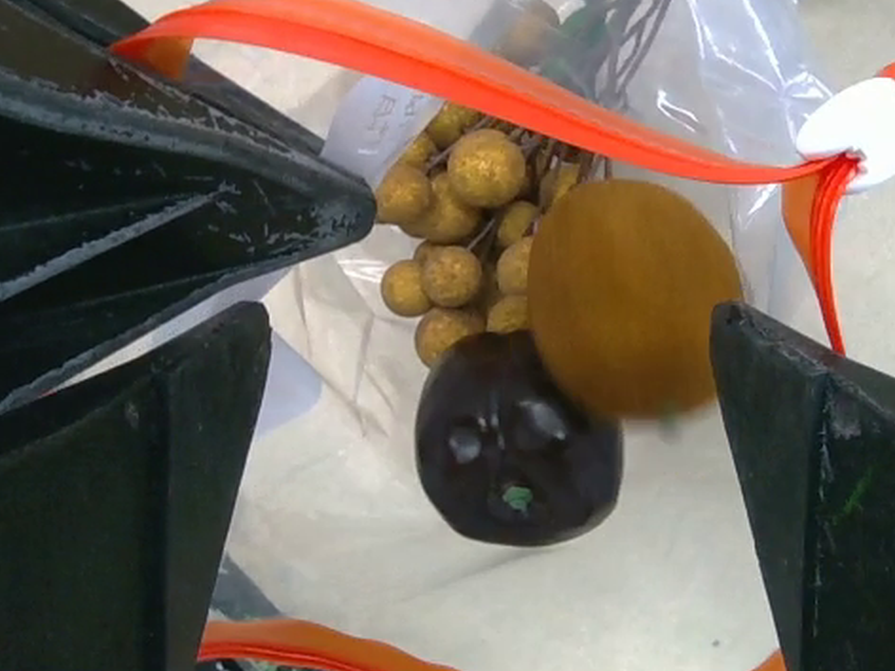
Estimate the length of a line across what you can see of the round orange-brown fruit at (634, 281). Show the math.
Real span ≈ 6.1 cm
Edges: (620, 417), (645, 183)
Span in the image = √((645 − 620)² + (417 − 183)²) = 235 px
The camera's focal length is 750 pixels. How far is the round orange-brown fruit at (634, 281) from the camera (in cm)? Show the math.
Depth = focal length × real span ÷ span in the image = 750 × 6.1 ÷ 235 = 19.5 cm
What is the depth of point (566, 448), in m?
0.200
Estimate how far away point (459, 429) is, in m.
0.207
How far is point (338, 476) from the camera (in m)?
0.341
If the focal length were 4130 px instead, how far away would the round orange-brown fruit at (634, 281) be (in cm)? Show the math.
Depth = focal length × real span ÷ span in the image = 4130 × 6.1 ÷ 235 = 107.2 cm
